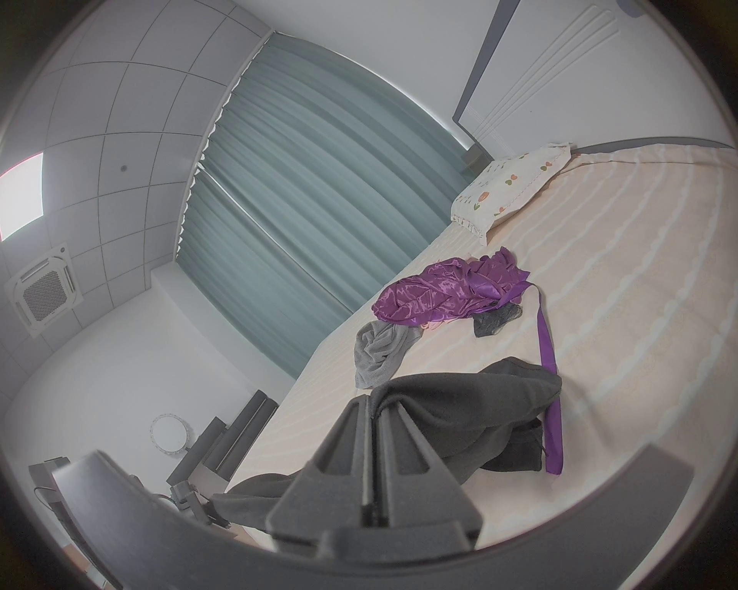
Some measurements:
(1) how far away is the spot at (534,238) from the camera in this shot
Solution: 36cm.
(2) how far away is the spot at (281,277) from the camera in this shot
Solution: 201cm.
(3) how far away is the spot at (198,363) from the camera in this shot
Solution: 215cm.
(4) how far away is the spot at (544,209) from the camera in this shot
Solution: 39cm.
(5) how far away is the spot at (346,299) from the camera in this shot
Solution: 196cm.
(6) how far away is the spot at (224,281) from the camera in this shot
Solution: 225cm.
